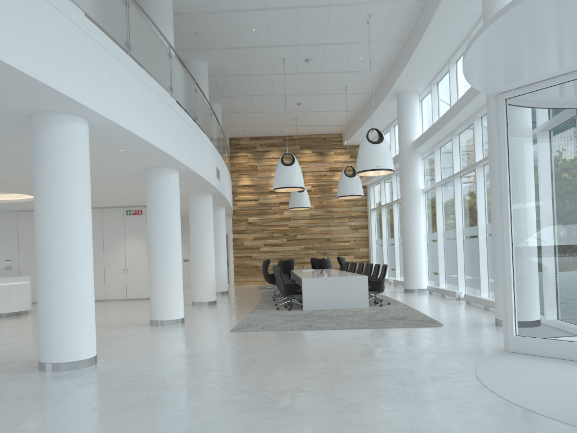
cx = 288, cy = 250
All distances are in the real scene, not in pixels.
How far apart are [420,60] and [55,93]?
10027 mm

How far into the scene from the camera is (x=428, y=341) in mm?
6971

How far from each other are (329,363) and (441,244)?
9610 mm

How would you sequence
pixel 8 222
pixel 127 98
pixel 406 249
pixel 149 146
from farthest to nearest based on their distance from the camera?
1. pixel 8 222
2. pixel 406 249
3. pixel 149 146
4. pixel 127 98

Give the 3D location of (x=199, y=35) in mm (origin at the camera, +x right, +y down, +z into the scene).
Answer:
(-2175, -5242, 12172)

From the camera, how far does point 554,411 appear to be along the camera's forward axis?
3803 millimetres

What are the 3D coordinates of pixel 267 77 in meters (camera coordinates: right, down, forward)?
(-0.63, -5.28, 15.19)

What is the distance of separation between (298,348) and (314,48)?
9.24 meters

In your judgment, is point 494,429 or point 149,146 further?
point 149,146

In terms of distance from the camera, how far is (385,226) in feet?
68.1

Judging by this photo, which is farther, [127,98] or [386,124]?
[386,124]

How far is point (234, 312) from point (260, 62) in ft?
23.3

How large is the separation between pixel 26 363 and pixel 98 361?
95 cm

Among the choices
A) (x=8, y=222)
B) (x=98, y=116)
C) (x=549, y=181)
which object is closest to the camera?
(x=549, y=181)

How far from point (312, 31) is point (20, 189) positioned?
8042 mm

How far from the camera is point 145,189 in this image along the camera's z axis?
1283cm

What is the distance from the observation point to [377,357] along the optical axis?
6017mm

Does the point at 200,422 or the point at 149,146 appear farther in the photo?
the point at 149,146

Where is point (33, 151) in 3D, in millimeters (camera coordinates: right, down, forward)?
(-3087, -1200, 6051)

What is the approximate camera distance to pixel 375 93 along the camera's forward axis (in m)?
17.1

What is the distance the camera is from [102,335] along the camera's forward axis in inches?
342

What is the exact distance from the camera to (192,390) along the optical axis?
15.8 feet

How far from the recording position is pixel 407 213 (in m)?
15.2
